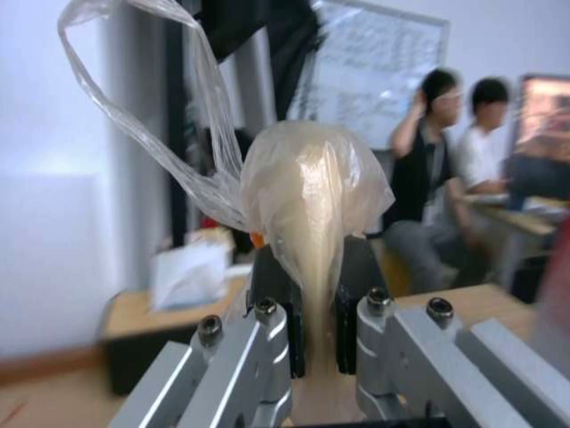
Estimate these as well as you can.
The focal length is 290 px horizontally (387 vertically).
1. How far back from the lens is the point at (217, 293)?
41.0 cm
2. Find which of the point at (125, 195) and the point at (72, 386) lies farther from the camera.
The point at (125, 195)
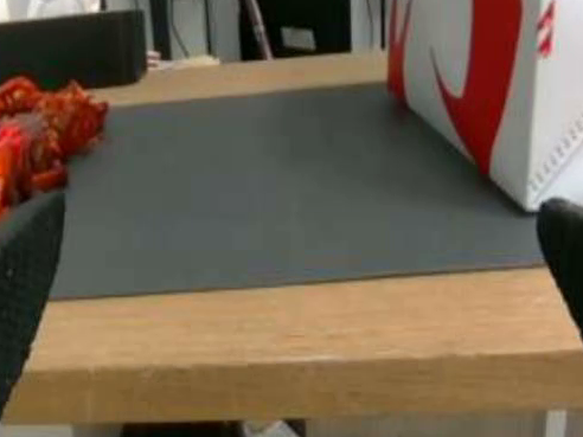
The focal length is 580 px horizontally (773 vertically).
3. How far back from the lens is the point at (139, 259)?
32.9 cm
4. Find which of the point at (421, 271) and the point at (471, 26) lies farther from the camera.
The point at (471, 26)
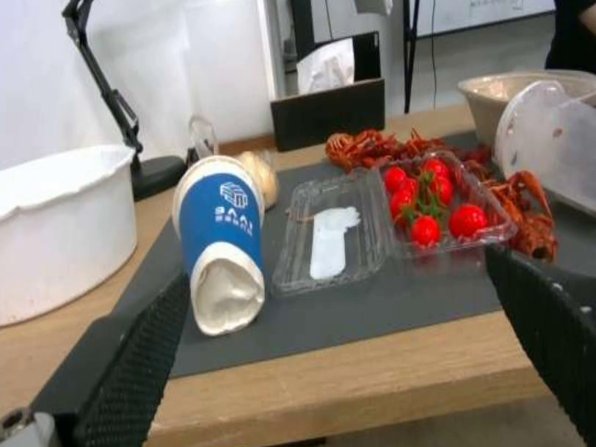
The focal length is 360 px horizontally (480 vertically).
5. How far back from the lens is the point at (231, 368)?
26.3 cm
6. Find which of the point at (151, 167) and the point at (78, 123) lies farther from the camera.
The point at (78, 123)
